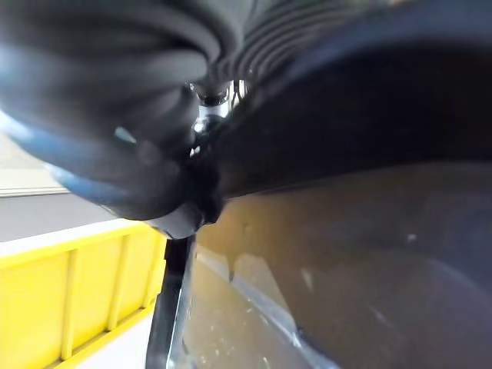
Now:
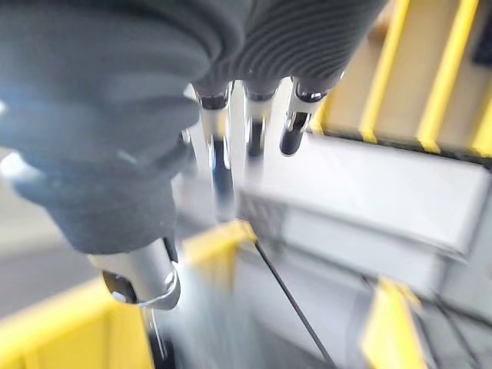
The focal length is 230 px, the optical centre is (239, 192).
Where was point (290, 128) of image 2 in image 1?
moved
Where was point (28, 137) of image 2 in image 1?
moved
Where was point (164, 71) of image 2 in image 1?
moved
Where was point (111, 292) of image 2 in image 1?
moved
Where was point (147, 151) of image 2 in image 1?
moved
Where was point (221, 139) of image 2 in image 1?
moved
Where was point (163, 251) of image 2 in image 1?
on the gripper
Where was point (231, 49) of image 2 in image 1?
on the gripper
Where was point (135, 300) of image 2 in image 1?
on the gripper
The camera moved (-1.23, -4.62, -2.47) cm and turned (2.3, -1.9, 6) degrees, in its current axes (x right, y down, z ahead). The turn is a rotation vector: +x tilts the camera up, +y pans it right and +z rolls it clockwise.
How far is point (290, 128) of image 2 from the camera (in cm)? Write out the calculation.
Same point in image 1: it moved, so can't triangulate
Depth ≈ 15.4 cm
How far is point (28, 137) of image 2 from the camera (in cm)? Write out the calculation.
Same point in image 1: it moved, so can't triangulate
Depth ≈ 4.1 cm
